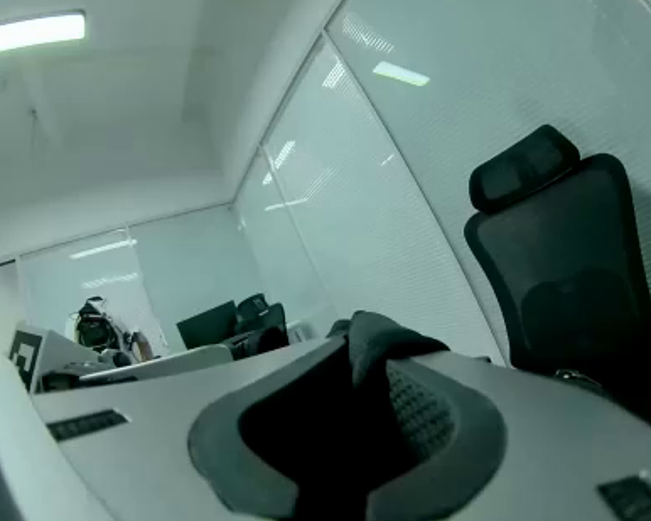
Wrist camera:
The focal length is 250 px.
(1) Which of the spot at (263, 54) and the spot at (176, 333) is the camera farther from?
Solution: The spot at (176, 333) is further.
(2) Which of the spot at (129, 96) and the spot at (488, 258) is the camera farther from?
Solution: The spot at (129, 96) is further.
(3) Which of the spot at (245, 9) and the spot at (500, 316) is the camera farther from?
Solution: The spot at (245, 9) is further.
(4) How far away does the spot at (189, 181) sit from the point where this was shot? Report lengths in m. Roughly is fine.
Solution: About 3.0m from the camera.
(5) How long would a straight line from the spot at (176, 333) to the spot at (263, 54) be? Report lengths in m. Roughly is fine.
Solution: ~2.9m
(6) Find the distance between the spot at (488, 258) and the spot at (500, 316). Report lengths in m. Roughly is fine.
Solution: Estimated: 0.4m.
